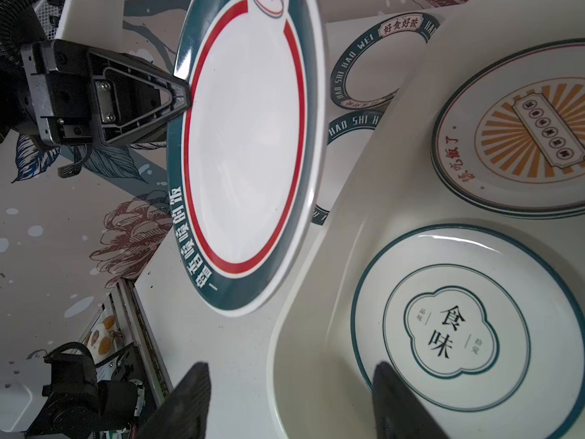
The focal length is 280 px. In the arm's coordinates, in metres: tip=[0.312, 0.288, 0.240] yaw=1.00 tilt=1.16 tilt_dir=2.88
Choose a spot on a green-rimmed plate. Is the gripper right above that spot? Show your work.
Green-rimmed plate: at (247, 141)
Spot straight below the gripper: (436, 407)
Offset right in the image: about -0.024 m
Offset up in the image: about 0.113 m
Image right, in the arm's axes = (cos(yaw), sin(yaw)) = (cos(1.00), sin(1.00)) = (0.540, 0.841)
Image up, in the arm's axes = (-sin(yaw), cos(yaw)) = (-0.841, 0.540)
Move = offset right * image right + offset up * image up = -0.024 * (0.540, 0.841) + 0.113 * (-0.841, 0.540) = (-0.108, 0.041) m
Target = tip + move = (0.312, 0.288) + (-0.108, 0.041) = (0.204, 0.329) m
Distance to move = sqrt((-0.108)^2 + 0.041^2) = 0.116 m
Lined up (within 0.02 m)? 0.116 >= 0.02, so no
